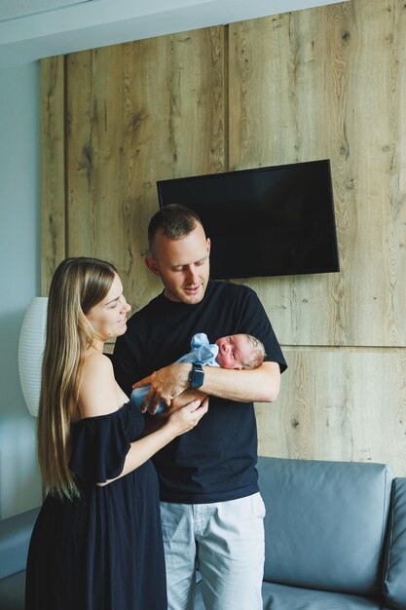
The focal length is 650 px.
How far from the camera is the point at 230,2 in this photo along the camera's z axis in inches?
117

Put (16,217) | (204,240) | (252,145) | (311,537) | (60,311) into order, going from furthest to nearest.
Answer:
(16,217), (252,145), (311,537), (204,240), (60,311)

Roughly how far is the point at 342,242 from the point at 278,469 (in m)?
1.04

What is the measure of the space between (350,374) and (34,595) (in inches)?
66.4

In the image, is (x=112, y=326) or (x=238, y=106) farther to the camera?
(x=238, y=106)

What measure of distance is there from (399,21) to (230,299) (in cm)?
167

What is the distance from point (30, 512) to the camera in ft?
9.78

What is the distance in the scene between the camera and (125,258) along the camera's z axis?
3.37 m

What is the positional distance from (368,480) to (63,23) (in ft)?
8.72

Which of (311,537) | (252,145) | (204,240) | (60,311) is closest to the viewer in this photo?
(60,311)

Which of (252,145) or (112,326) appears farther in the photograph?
(252,145)

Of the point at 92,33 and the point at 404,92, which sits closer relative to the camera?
the point at 404,92

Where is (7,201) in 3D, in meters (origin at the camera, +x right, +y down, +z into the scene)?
(-1.13, -0.60, 3.74)

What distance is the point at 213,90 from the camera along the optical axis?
319 cm

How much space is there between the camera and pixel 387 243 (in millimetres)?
2816

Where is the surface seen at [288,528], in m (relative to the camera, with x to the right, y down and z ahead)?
(0.35, 0.92, 2.65)

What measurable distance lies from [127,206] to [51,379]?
1882 millimetres

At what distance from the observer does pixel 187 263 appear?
1877mm

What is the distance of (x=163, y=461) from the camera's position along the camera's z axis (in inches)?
73.8

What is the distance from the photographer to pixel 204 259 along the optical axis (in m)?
1.92

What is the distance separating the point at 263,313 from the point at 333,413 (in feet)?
3.66

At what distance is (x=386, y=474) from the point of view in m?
2.65

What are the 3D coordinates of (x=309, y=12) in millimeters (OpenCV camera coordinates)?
(488, -1345, 2965)
